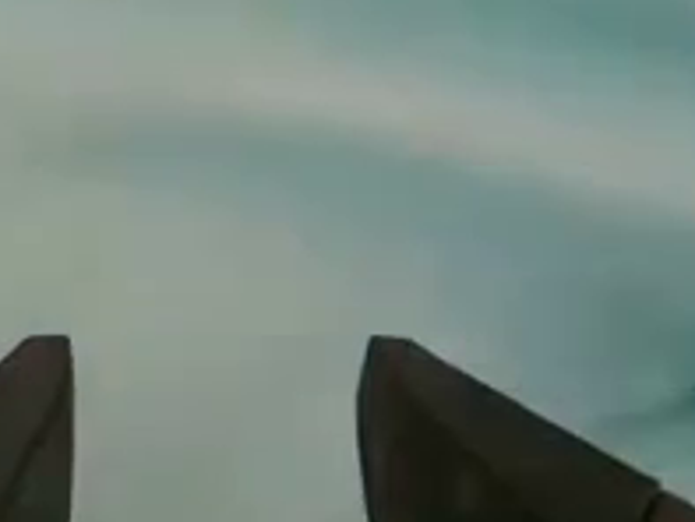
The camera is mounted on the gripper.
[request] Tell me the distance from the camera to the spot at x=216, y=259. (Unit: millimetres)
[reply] roughly 162 mm
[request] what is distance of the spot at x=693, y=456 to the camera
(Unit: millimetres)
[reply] roughly 168 mm
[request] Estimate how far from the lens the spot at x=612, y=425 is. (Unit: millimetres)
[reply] roughly 168 mm
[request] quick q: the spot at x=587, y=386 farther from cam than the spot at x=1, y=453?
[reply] yep
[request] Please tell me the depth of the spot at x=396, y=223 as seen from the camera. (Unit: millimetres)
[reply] roughly 168 mm
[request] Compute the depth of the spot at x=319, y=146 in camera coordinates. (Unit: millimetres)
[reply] roughly 170 mm
